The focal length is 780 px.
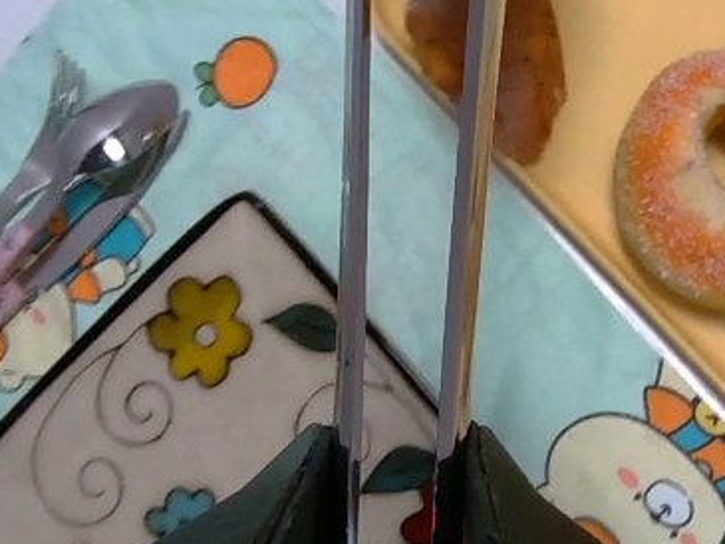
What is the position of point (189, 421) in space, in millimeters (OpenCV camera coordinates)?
(-76, 67, 349)

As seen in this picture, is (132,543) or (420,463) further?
(132,543)

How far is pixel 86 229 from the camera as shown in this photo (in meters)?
0.39

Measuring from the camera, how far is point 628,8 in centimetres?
32.5

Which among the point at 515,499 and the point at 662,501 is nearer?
the point at 515,499

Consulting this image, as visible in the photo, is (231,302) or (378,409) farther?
(231,302)

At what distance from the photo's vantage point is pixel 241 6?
39.2cm

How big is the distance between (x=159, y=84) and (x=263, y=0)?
0.06 m

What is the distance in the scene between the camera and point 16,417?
0.37 m

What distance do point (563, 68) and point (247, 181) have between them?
0.487 ft

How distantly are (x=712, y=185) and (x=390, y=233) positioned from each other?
0.440 feet

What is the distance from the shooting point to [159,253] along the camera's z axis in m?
0.37

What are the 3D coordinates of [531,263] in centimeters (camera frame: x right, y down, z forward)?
(7.0, -0.4, 31.9)

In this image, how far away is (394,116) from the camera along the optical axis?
1.155 ft

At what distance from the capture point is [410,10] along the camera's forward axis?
34.3cm

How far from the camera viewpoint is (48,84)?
1.386ft

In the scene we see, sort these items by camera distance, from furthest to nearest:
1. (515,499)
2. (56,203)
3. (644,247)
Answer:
(56,203), (644,247), (515,499)

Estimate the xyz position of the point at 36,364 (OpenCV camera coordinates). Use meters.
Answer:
(-0.158, 0.046, 0.390)

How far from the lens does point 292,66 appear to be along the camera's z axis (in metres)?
0.38

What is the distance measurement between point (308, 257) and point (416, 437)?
89mm

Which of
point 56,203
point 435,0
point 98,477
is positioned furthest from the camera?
point 56,203

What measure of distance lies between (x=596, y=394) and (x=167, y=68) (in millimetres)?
257

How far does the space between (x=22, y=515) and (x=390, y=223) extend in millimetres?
217
